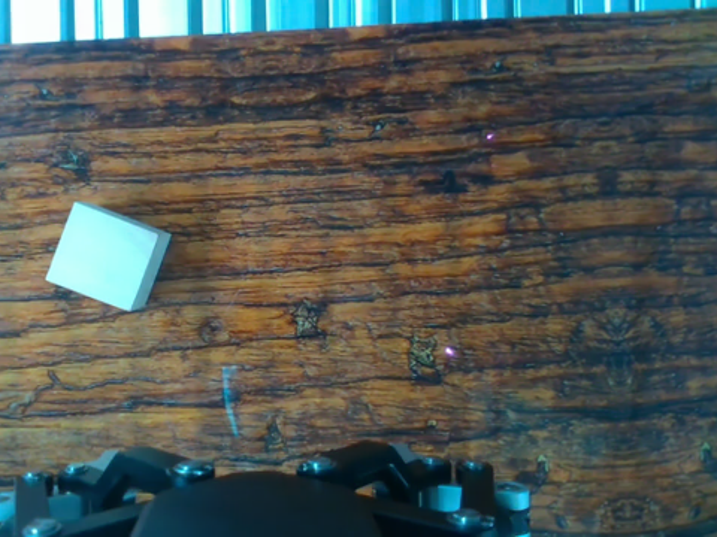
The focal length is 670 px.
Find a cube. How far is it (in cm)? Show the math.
Pixel: (109, 252)
Opposite edges: (93, 297), (123, 217)
Size in the image = √((123 − 93)² + (297 − 217)²) = 85 px
Actual size ≈ 4.8 cm
Distance from the camera = focal length × actual size / size in the image = 670 × 4.8 / 85 = 37.8 cm
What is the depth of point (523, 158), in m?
0.428
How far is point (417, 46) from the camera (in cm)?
42.7
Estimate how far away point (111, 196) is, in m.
0.424
